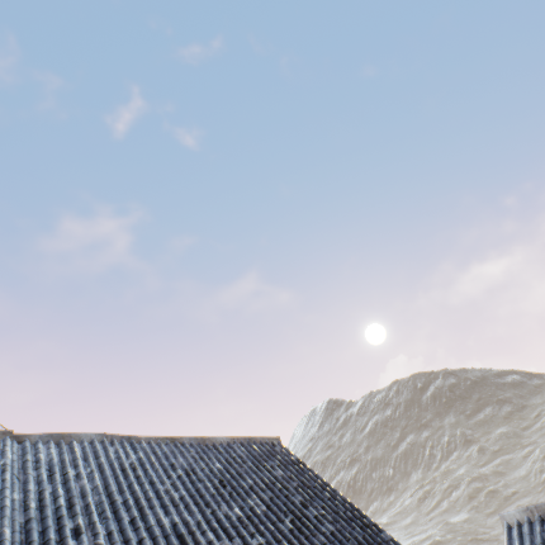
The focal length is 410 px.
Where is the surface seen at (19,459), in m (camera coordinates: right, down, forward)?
(-4.10, 3.07, 7.61)

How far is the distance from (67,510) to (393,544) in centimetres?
536

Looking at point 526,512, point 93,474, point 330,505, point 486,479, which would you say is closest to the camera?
point 526,512

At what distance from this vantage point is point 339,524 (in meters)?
7.73

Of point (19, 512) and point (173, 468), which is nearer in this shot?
point (19, 512)

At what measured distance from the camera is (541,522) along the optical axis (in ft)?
19.6

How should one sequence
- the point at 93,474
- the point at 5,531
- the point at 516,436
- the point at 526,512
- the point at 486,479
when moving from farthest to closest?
the point at 516,436 → the point at 486,479 → the point at 93,474 → the point at 526,512 → the point at 5,531

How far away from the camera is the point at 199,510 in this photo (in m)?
7.23

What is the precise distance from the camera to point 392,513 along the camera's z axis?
226 feet

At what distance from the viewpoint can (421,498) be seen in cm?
6631

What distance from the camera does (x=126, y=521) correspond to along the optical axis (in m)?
6.45

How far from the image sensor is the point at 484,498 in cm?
5252

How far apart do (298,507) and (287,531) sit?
2.67ft

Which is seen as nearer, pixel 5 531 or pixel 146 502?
pixel 5 531

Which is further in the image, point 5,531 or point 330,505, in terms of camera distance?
point 330,505

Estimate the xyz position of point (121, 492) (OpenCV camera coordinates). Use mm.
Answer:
(-2355, 3527, 7226)

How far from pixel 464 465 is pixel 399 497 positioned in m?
14.7

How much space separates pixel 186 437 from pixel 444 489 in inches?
2666

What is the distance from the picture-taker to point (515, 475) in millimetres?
56286

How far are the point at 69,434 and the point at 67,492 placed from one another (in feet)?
6.06

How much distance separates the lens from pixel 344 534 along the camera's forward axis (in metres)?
7.38

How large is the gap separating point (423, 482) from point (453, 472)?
23.2ft

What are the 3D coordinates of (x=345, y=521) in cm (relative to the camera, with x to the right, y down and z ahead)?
(146, 465, 786)
